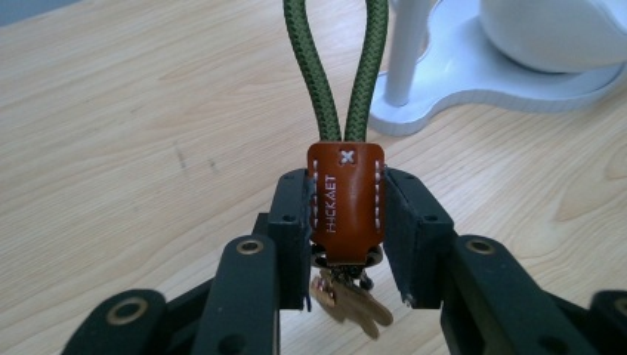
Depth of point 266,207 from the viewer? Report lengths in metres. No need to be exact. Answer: Roughly 0.23 m.
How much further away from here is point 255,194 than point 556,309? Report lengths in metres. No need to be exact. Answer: Roughly 0.18 m.
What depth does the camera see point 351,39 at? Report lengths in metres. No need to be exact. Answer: Roughly 0.31 m.
